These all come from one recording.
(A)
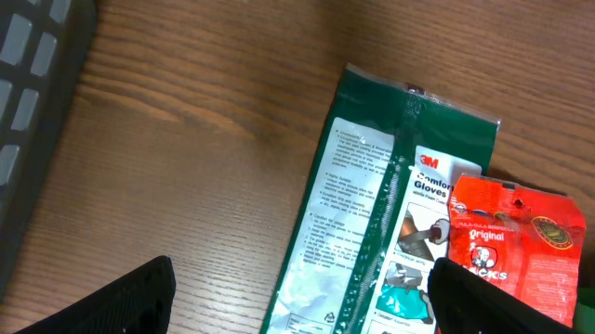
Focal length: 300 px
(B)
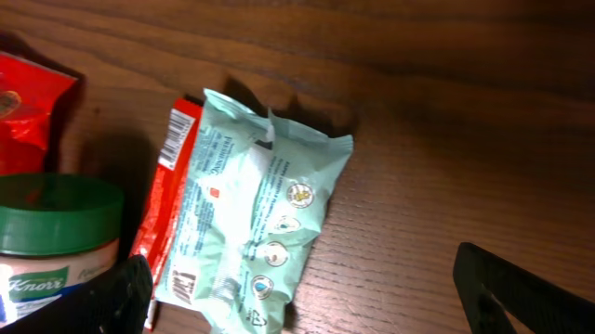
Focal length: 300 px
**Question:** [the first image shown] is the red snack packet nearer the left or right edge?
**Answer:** Right.

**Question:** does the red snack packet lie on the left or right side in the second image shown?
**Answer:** Left.

